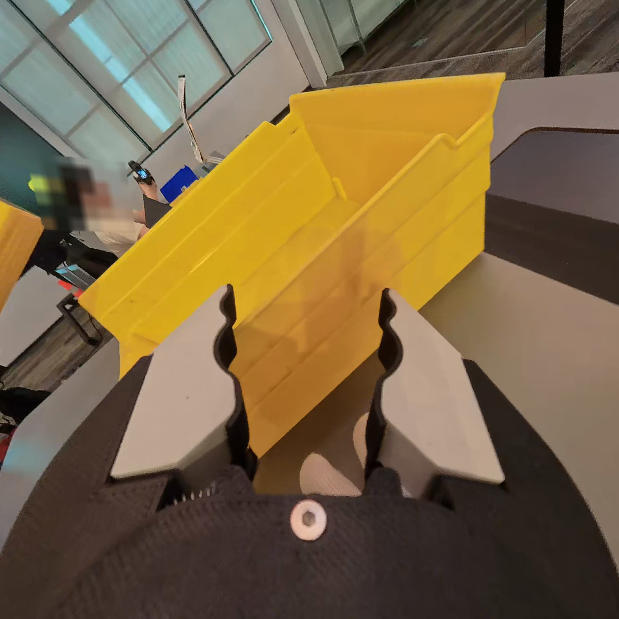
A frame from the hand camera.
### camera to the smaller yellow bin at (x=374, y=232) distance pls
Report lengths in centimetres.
Roughly 14.0 centimetres.

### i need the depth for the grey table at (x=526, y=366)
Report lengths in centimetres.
The grey table at (x=526, y=366) sits about 15.4 centimetres away.

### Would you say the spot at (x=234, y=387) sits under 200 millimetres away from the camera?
Yes

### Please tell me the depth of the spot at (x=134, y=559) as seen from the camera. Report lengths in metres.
Roughly 0.044 metres from the viewpoint.

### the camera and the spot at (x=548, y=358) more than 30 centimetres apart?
No

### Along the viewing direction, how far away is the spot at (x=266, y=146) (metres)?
0.287 metres, roughly.

